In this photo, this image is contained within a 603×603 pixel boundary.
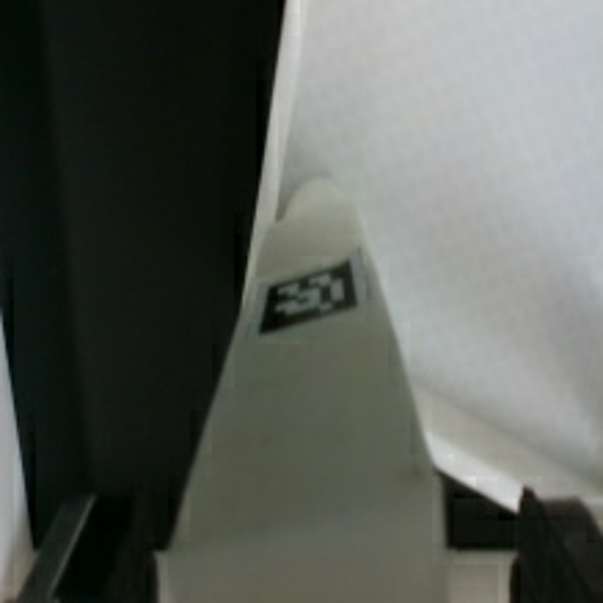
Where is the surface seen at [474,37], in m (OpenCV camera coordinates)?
(0.065, -0.056, 0.162)

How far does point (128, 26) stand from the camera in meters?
0.166

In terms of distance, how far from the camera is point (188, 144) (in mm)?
173

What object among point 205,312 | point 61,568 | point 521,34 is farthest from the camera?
point 205,312

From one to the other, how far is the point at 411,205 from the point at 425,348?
0.035 metres

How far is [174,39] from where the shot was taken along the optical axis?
16.6cm

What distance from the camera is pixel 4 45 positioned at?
169 mm

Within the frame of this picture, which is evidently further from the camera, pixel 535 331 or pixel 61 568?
pixel 535 331

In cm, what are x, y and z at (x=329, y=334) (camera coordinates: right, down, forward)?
(0.5, 0.4, 8.3)

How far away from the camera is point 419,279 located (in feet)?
0.588

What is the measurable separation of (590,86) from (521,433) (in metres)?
0.083

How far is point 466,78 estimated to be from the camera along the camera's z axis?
0.541ft

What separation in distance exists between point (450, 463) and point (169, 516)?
0.126m

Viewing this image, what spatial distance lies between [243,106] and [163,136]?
0.108 feet

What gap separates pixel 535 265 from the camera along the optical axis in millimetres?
177

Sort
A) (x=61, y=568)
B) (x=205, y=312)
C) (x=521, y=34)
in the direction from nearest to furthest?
(x=61, y=568) → (x=521, y=34) → (x=205, y=312)

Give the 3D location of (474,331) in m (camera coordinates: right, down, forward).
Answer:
(0.073, 0.007, 0.182)

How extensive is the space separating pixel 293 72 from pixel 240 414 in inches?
4.02

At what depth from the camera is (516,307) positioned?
0.180 metres

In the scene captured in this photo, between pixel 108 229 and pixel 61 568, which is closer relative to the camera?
pixel 61 568

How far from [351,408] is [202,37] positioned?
0.426 ft

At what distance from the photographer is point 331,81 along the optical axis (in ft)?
0.547
